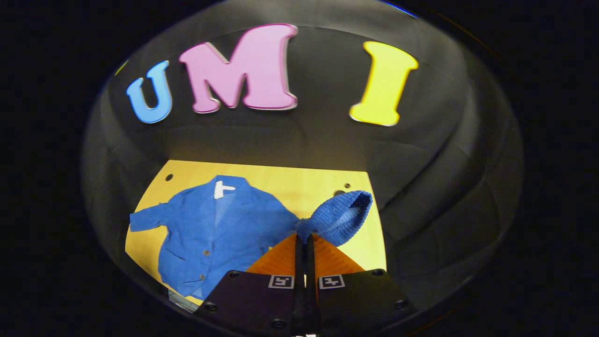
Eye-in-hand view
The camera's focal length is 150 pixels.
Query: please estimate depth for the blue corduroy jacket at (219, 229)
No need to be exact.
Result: about 412 mm
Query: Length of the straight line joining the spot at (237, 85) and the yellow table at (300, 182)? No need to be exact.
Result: about 462 mm
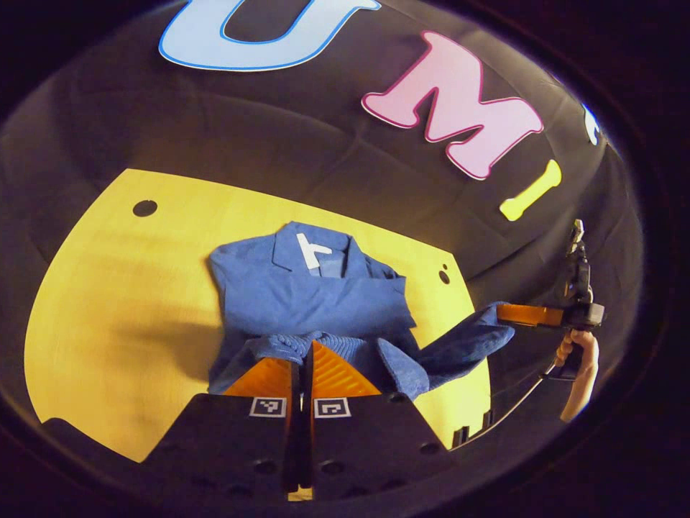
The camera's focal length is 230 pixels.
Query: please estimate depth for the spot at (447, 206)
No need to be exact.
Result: about 595 mm
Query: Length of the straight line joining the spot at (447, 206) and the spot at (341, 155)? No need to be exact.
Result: about 343 mm
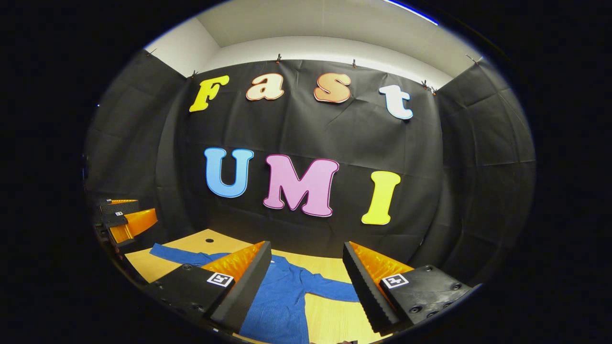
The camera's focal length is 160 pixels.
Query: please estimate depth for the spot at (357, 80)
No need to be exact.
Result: about 730 mm
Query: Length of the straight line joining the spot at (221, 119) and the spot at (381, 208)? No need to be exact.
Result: about 1053 mm
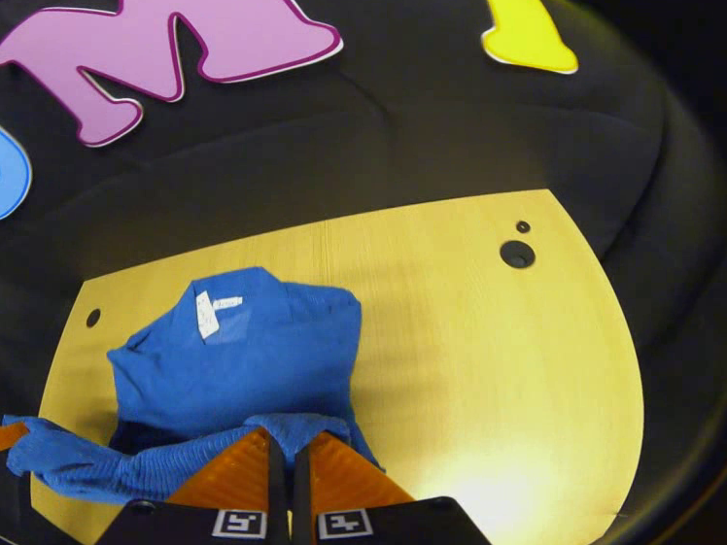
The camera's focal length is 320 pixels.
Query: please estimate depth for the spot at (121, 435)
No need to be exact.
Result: about 299 mm
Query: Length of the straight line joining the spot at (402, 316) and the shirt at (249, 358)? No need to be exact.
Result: about 218 mm
